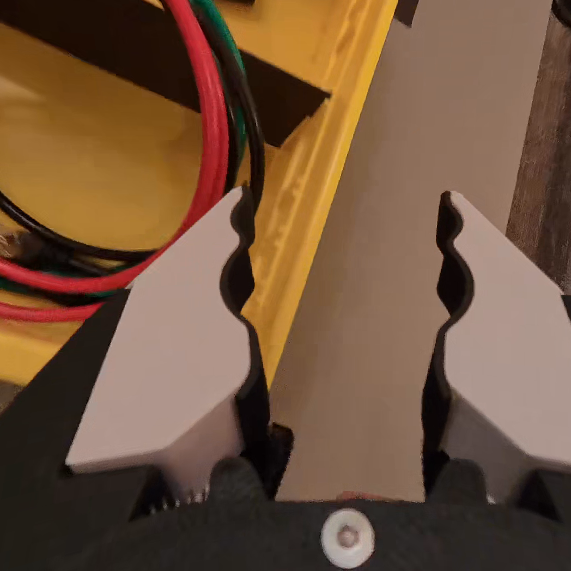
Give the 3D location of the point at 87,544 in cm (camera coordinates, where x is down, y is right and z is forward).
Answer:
(3.0, -2.2, 6.0)

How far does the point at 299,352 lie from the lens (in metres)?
0.26

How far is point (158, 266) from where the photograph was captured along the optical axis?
0.10m

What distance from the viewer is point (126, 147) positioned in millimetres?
240

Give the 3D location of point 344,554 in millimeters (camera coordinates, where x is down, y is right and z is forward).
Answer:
(31, 8, 55)

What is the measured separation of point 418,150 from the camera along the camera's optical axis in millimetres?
284

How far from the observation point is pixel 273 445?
156 mm

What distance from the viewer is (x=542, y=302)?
0.273 ft

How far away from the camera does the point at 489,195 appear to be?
0.30 metres

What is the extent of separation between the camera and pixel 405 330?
0.27m

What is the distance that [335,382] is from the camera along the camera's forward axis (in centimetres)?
25.9
